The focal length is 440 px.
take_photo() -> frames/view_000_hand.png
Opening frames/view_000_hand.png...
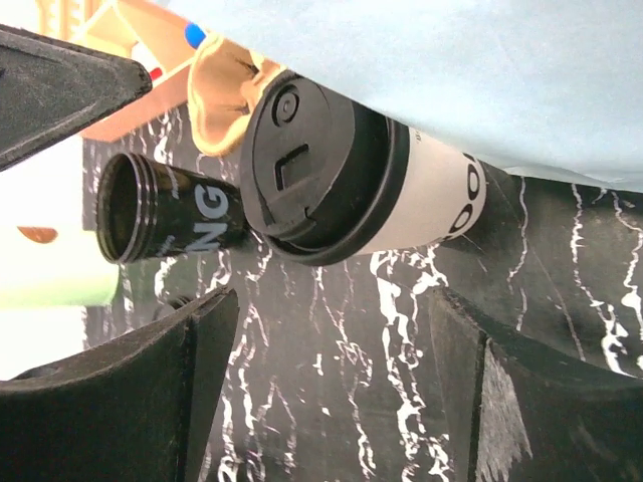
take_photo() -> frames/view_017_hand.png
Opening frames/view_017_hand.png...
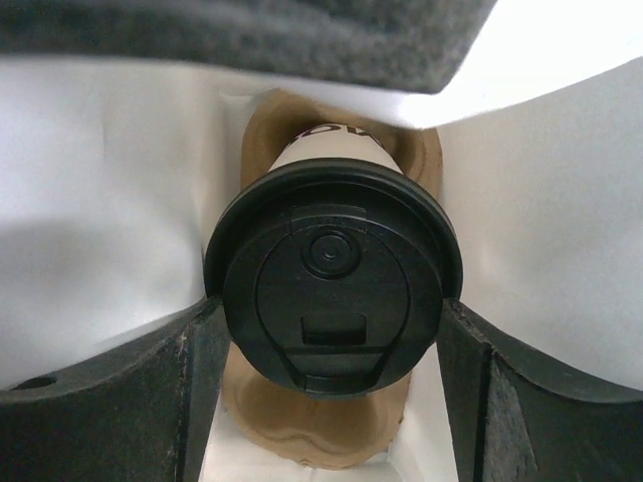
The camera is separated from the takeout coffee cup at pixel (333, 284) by 125 millimeters.
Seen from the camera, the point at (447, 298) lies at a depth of 126 millimeters.
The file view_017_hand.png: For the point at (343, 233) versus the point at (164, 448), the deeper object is the point at (343, 233).
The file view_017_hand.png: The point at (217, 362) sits 124 millimeters from the camera.
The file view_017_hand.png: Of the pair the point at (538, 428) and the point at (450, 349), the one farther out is the point at (450, 349).
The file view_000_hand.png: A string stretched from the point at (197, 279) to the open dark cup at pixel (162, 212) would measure 141 millimeters.
